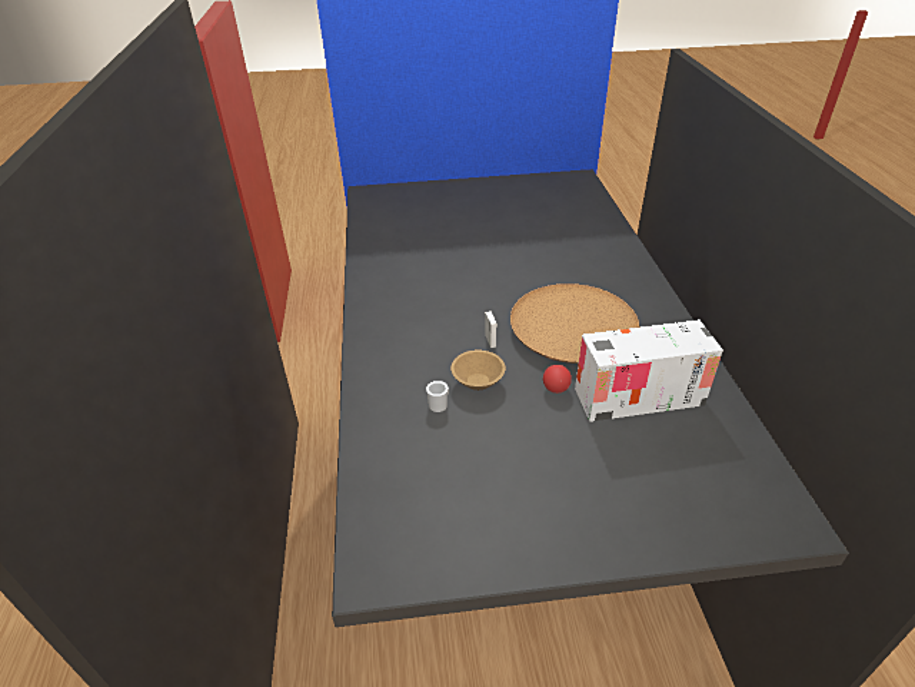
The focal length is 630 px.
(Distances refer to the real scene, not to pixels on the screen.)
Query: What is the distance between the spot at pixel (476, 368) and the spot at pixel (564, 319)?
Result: 202 millimeters.
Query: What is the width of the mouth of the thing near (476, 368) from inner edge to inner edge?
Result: 73 millimeters.
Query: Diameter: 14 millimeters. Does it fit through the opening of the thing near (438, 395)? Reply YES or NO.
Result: YES.
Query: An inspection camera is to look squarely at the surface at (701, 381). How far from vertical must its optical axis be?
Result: 90°.
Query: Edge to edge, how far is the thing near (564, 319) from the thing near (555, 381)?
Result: 23 millimeters.
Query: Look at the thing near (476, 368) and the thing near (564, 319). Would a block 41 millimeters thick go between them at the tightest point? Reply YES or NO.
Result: YES.
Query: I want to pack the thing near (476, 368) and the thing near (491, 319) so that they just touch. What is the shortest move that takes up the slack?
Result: 43 millimeters.
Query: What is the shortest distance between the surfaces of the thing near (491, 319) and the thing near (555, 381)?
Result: 112 millimeters.
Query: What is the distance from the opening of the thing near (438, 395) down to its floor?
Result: 32 millimeters.
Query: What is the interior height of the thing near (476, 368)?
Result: 27 millimeters.
